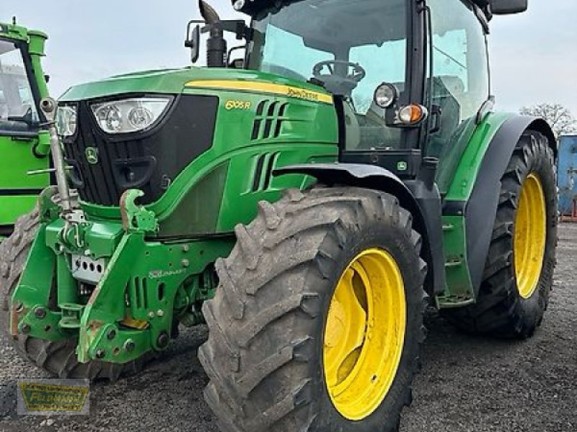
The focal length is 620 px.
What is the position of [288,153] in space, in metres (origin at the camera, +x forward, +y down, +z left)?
(3.12, -0.32, 0.00)

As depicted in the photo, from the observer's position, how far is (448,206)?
3.75m

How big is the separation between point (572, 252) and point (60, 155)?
819cm

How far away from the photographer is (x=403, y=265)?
115 inches

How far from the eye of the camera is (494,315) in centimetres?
406

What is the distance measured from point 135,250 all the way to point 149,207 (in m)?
0.22

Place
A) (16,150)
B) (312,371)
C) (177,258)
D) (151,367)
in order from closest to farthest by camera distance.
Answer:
(312,371)
(177,258)
(151,367)
(16,150)

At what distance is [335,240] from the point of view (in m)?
2.49

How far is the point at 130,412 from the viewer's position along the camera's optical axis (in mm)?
3182

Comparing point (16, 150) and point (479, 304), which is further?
point (16, 150)

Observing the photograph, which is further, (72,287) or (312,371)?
(72,287)

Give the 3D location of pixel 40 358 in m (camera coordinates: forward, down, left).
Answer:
(3.31, 0.76, 1.33)

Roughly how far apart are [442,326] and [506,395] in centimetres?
133

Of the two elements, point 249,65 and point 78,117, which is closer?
point 78,117

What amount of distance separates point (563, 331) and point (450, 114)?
6.26ft

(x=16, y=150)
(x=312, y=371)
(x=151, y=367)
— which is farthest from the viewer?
(x=16, y=150)

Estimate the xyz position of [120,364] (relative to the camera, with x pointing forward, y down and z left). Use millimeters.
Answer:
(3559, 855, 966)

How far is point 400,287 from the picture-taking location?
2.96 metres

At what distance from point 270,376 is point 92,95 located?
1519 mm

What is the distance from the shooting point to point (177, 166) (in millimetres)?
2771

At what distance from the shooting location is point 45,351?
3.30 metres

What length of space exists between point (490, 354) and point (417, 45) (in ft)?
6.74

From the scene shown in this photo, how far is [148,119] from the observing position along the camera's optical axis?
2.72 m
